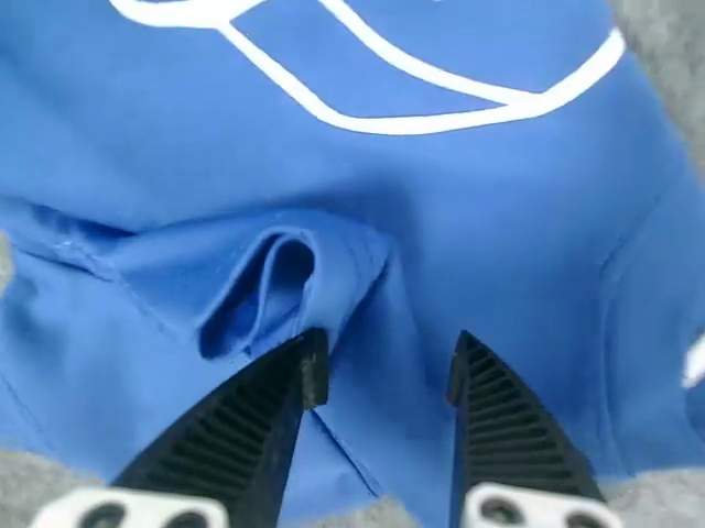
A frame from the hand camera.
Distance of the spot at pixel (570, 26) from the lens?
From the lens, the spot at pixel (570, 26) is about 4.9in away.

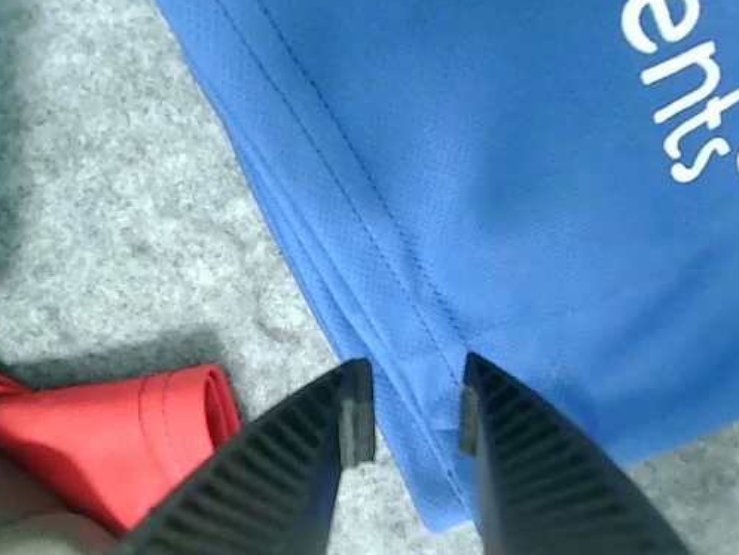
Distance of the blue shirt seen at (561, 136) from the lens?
From the lens, the blue shirt seen at (561, 136) is about 5.5in away.

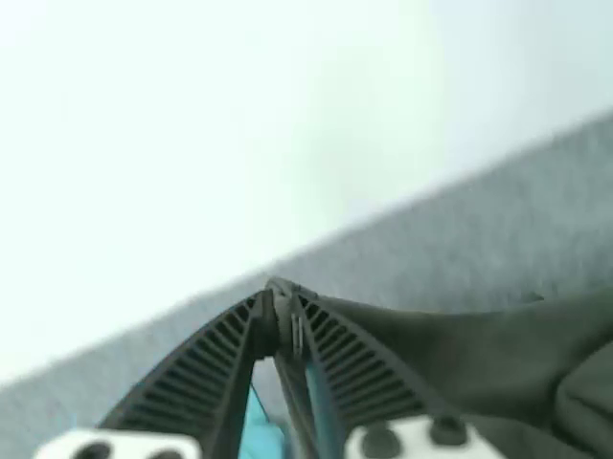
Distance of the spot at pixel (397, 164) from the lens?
From the lens, the spot at pixel (397, 164) is about 17.5in away.

